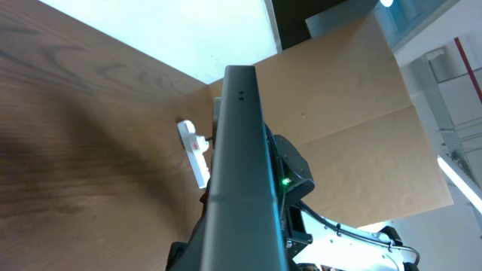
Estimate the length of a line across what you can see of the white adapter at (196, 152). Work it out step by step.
True size ≈ 6.3 cm
Edges: (187, 156), (207, 149)
Size in the image = sqrt((207 - 187)^2 + (156 - 149)^2) = 21 px
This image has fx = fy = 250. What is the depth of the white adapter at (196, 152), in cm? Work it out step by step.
Depth = focal length * true size / size in the image = 250 * 6.3 / 21 = 75.0 cm
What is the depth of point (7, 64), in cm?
32.3
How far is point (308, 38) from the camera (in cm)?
102.3
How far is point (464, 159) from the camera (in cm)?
286.4
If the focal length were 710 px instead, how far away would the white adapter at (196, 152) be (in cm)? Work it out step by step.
Depth = focal length * true size / size in the image = 710 * 6.3 / 21 = 213.0 cm
